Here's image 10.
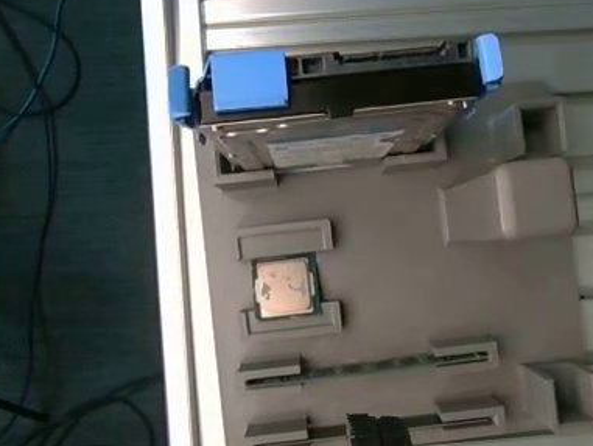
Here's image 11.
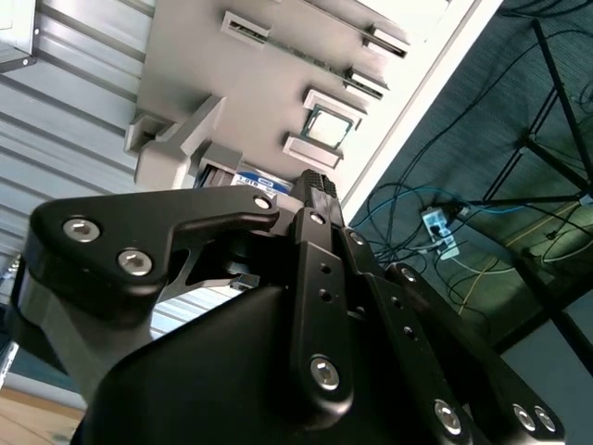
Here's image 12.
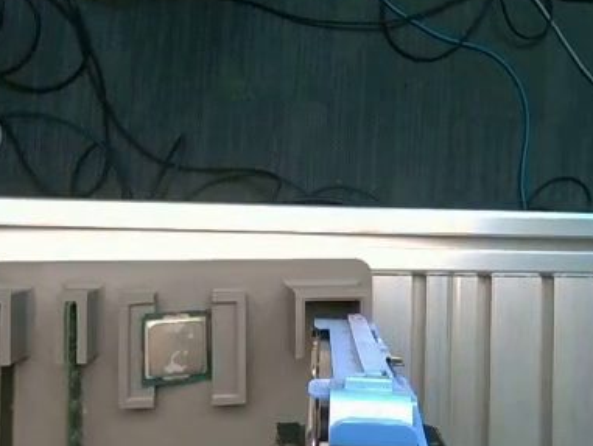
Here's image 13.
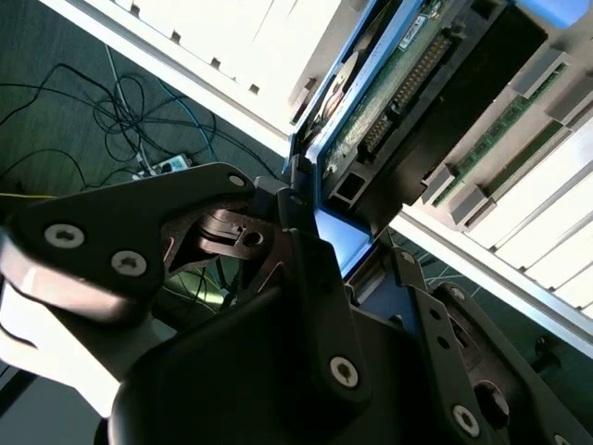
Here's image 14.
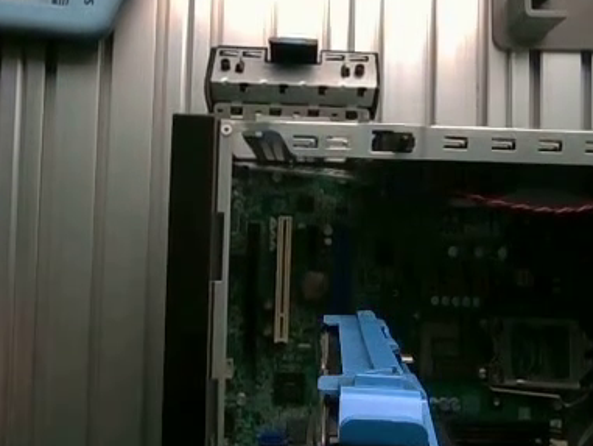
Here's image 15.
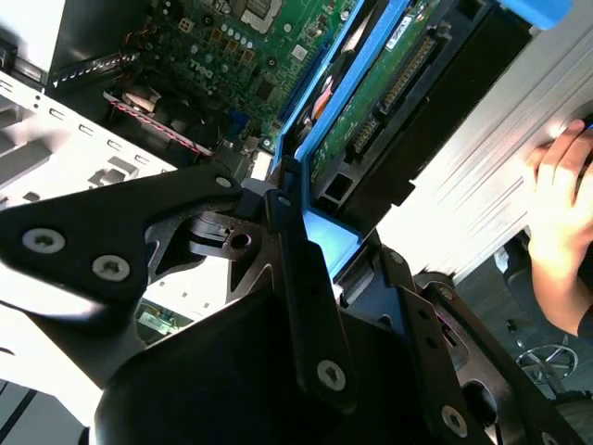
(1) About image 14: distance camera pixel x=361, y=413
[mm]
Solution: Relative to the camera, pixel x=361, y=413 sits at a depth of 123 millimeters.
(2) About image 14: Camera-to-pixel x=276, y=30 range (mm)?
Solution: Pixel x=276, y=30 lies at roughly 451 millimeters from the camera.
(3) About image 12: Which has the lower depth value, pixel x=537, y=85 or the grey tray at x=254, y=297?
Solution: Of the two, pixel x=537, y=85 and the grey tray at x=254, y=297, the one nearest the camera is the grey tray at x=254, y=297.
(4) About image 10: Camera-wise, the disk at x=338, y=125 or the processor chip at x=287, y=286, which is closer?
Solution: The nearer to the camera, of the disk at x=338, y=125 and the processor chip at x=287, y=286, is the disk.
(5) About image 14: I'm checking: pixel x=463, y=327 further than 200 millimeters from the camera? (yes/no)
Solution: Yes
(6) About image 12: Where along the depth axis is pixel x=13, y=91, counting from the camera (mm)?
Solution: The camera sees pixel x=13, y=91 at a depth of 1146 millimeters.
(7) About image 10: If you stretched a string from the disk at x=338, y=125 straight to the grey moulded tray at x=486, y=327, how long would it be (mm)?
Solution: distance from the disk at x=338, y=125 to the grey moulded tray at x=486, y=327 is roughly 188 millimeters
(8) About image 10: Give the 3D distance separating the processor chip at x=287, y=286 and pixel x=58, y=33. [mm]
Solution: The distance separating the processor chip at x=287, y=286 and pixel x=58, y=33 is roughly 1051 millimeters.
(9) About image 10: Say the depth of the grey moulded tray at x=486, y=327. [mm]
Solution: From the lens, the grey moulded tray at x=486, y=327 is about 361 millimeters away.
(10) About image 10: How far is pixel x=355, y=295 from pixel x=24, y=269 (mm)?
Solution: The segment joining pixel x=355, y=295 and pixel x=24, y=269 has a length of 1015 millimeters.
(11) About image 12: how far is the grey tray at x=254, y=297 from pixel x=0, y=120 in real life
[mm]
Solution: The grey tray at x=254, y=297 lies at a distance from pixel x=0, y=120 of about 980 millimeters.
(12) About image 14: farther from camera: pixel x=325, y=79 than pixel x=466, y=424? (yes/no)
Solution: No
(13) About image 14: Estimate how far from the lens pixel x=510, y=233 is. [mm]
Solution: The estimated depth of pixel x=510, y=233 from the camera is 426 millimeters.
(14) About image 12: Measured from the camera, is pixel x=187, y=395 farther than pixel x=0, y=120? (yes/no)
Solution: No
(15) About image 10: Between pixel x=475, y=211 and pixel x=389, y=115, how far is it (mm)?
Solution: The direct distance between pixel x=389, y=115 and pixel x=475, y=211 works out to 74 millimeters.
